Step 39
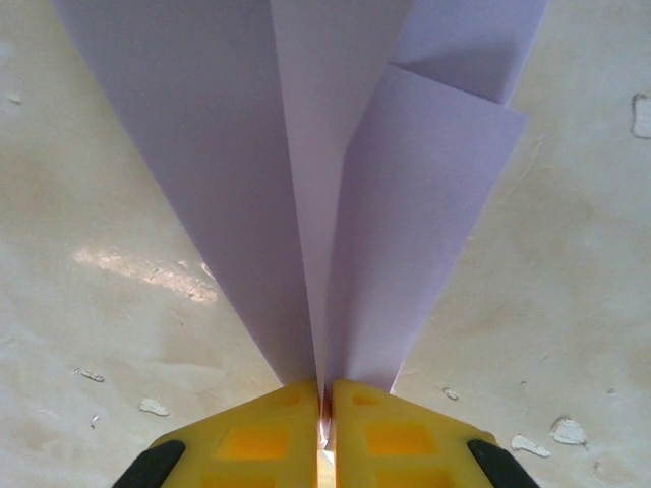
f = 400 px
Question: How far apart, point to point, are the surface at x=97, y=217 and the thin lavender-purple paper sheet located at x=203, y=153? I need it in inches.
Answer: 1.1

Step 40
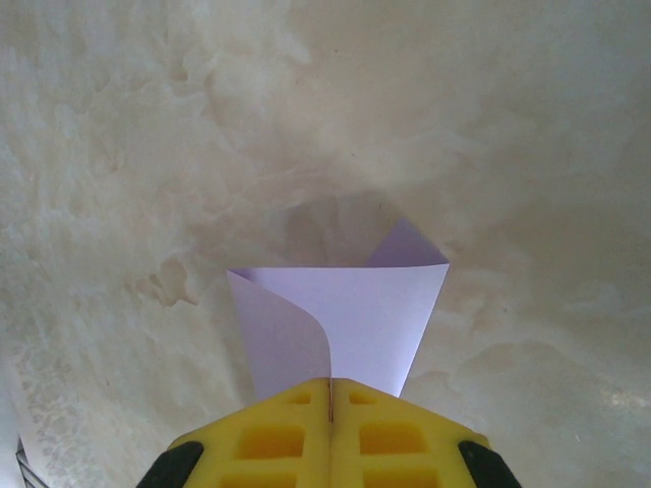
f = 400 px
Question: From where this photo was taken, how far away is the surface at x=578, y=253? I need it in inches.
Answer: 3.9

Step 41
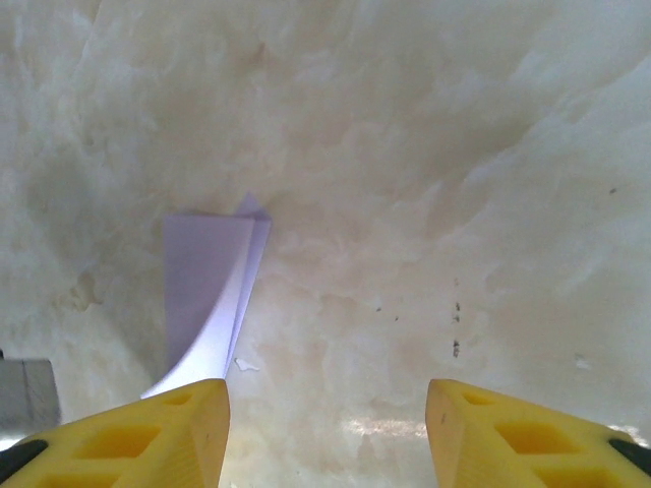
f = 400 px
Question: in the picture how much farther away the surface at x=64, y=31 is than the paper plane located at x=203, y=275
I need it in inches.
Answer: 1.9

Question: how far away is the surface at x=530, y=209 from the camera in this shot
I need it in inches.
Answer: 5.2

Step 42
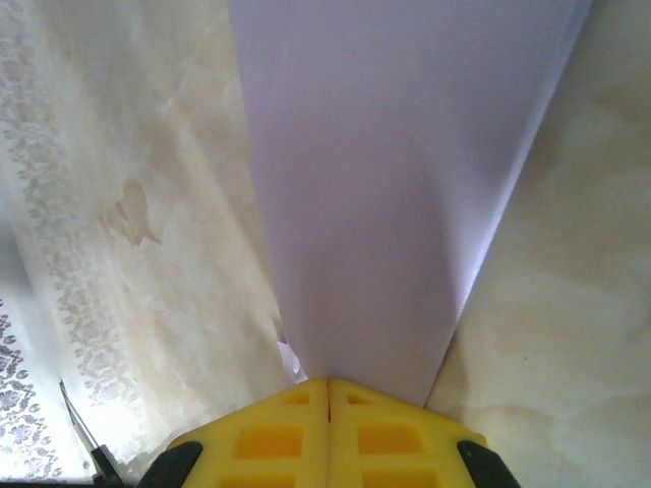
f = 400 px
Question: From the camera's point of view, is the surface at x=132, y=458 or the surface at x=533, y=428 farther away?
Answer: surface at x=132, y=458

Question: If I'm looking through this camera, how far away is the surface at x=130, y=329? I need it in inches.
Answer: 8.6

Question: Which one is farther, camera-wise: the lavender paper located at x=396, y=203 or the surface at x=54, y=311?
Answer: surface at x=54, y=311

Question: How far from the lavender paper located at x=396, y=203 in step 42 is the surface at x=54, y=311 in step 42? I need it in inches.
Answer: 19.6

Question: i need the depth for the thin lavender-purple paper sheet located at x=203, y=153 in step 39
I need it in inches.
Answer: 3.1

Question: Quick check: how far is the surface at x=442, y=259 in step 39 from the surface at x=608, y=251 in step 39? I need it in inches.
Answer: 1.4

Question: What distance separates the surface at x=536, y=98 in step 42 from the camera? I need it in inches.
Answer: 1.9

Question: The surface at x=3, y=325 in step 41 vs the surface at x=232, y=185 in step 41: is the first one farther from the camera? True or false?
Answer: True

